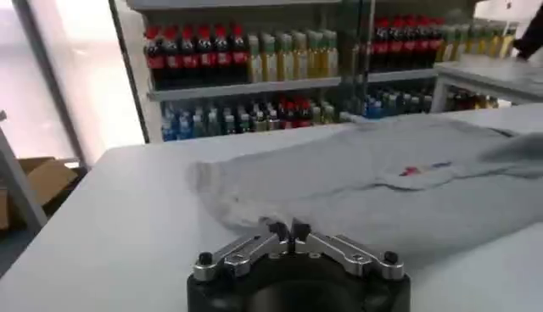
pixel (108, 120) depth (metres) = 1.83
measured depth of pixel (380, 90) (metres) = 1.57
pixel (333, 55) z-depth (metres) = 1.30
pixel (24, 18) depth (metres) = 1.49
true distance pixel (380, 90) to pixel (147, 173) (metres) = 1.44
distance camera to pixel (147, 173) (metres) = 0.46
